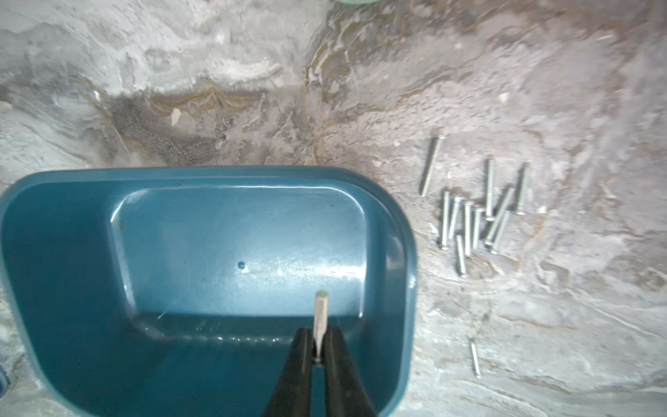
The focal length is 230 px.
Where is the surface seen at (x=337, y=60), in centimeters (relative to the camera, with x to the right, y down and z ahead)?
(1.2, -9.5, 16.4)

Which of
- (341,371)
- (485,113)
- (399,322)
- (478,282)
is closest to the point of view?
(341,371)

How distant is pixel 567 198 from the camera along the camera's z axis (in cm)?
17.6

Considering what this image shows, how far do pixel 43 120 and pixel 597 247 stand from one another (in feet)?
1.470

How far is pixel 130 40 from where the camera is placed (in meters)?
0.169

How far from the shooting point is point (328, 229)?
0.189m

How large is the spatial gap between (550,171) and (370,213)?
0.135 metres

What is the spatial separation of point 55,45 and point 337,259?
0.261m

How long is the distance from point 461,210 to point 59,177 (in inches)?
10.21

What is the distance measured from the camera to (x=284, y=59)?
0.544 ft

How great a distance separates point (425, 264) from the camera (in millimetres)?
193

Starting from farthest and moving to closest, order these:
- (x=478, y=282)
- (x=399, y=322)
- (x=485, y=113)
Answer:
(x=478, y=282)
(x=485, y=113)
(x=399, y=322)

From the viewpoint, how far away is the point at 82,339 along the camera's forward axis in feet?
0.571

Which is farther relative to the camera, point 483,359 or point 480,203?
point 483,359

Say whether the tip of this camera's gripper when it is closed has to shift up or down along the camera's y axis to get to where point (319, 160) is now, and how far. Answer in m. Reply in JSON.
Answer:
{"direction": "up", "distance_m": 0.083}

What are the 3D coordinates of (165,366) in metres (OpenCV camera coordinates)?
(-0.132, 0.127, 0.198)

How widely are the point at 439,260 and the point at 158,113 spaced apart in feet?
0.812

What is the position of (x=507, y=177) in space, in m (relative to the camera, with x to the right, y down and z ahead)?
(0.140, -0.020, 0.175)

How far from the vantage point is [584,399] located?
213mm

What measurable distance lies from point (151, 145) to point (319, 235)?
0.148 metres

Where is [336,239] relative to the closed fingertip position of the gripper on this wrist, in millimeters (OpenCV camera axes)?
(12, -25, 96)

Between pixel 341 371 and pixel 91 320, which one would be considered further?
pixel 91 320

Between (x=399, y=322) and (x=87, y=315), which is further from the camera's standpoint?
(x=87, y=315)

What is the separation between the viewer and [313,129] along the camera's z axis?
0.175 meters

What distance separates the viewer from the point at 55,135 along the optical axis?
0.615ft

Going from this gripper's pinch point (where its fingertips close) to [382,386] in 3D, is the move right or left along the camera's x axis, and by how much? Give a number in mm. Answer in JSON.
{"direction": "right", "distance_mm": 41}

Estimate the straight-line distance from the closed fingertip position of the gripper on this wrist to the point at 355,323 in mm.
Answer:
123
